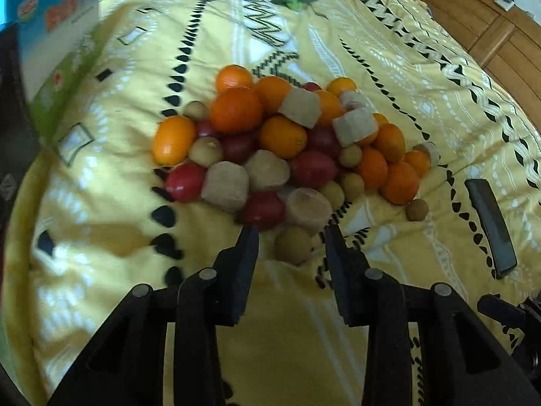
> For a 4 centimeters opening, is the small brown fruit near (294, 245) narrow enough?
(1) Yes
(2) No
(1)
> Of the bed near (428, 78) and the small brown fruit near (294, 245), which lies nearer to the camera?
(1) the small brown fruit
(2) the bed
(1)
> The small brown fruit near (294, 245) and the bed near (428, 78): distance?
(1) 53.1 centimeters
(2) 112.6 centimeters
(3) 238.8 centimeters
(1)
